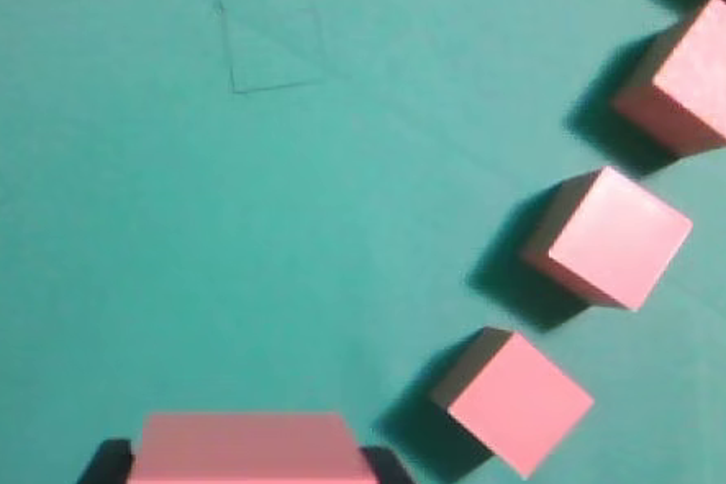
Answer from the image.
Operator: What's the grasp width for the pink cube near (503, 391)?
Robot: 3.7 cm
